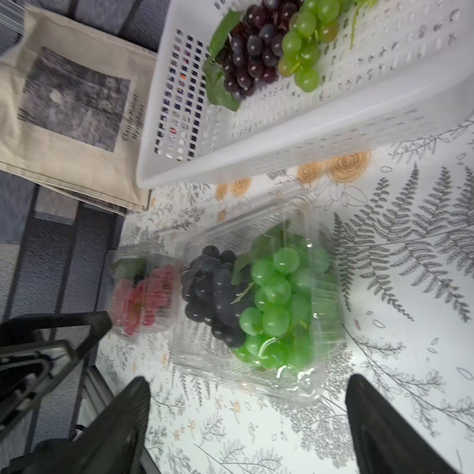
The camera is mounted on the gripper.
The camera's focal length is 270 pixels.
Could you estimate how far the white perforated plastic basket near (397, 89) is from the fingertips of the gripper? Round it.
13 cm
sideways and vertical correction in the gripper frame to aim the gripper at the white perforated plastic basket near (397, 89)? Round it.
7 cm right; 9 cm up
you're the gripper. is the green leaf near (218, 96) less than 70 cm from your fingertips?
Yes
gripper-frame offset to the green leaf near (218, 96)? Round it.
4 cm left; 9 cm up; 34 cm forward
